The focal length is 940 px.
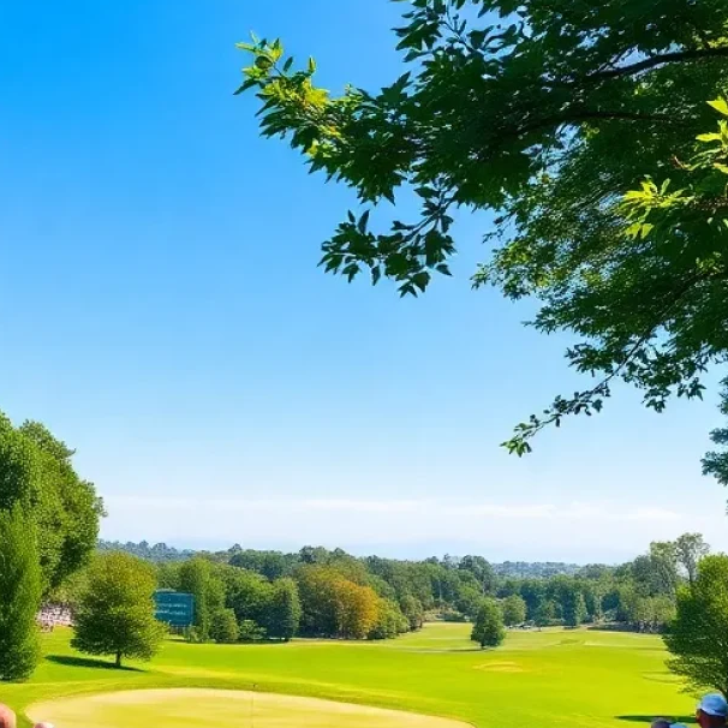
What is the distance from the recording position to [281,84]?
5.69 metres

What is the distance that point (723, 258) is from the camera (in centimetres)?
553

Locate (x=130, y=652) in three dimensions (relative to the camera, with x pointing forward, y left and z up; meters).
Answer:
(54.87, 14.15, -17.49)

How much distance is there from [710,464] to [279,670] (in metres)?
58.4

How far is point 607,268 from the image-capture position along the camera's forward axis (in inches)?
383

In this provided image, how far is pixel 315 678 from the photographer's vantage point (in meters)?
66.6

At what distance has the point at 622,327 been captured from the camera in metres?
7.64

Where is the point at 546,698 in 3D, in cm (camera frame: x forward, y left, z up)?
(5334, -1034, -1913)

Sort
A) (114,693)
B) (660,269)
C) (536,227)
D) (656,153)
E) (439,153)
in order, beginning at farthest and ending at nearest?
(114,693) > (536,227) > (660,269) > (656,153) > (439,153)

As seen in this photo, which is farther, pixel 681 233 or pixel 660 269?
pixel 660 269

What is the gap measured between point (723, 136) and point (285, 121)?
247 cm

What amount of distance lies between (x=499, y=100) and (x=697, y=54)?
1294 mm

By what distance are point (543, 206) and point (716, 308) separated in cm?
366

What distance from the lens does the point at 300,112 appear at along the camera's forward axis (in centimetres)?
573

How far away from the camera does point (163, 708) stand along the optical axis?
35.5 m

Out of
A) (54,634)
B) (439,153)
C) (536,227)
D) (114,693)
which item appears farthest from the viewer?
(54,634)

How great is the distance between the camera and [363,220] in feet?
18.0

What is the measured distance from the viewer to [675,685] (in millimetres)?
73365

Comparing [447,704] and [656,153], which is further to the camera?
[447,704]

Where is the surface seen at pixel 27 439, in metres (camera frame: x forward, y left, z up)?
(58.43, 21.59, -4.80)

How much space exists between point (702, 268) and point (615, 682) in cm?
7074

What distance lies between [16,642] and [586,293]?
128 feet

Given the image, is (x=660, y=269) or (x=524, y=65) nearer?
(x=524, y=65)
